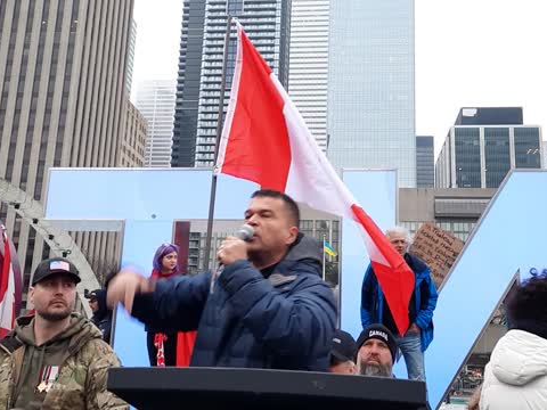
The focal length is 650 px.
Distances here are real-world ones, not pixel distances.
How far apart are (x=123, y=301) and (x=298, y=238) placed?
2.08 ft

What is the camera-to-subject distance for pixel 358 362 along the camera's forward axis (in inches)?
188

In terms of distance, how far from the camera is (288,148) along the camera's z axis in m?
3.36

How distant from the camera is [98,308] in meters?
6.61

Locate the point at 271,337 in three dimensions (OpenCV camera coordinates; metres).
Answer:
(0.00, 0.38, 1.85)

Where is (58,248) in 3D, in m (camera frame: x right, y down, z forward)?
(-6.78, 1.39, 20.64)

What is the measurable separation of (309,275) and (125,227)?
652cm

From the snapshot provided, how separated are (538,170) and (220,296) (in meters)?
6.60

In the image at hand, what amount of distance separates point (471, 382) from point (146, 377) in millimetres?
50734

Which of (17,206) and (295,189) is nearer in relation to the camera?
(295,189)

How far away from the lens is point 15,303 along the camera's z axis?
7.87m

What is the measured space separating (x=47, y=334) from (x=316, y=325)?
2295 mm

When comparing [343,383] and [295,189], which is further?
[295,189]

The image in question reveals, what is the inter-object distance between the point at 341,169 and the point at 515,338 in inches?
205

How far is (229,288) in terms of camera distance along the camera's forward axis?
1.95 m

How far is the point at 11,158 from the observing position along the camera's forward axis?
79.1m

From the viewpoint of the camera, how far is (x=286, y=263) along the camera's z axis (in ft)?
7.27

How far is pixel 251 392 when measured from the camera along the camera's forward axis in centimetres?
131

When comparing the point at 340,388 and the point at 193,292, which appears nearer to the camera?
the point at 340,388

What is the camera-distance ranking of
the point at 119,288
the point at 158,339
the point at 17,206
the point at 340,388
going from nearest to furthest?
the point at 340,388
the point at 119,288
the point at 158,339
the point at 17,206

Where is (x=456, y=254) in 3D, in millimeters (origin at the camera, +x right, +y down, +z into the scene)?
(2305, 624, 8179)

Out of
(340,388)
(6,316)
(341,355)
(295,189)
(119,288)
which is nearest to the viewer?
(340,388)

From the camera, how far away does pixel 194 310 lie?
2.33 m
